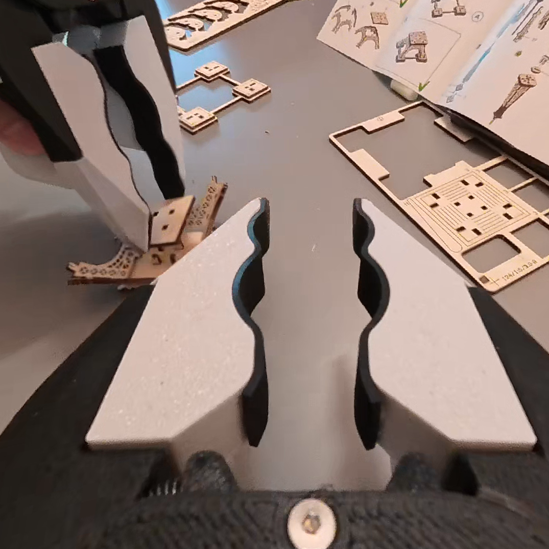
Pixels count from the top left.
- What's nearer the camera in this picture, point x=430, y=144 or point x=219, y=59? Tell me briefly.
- That's point x=430, y=144.
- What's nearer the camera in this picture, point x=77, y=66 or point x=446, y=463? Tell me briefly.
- That's point x=446, y=463.
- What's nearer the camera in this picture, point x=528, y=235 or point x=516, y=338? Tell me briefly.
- That's point x=516, y=338.
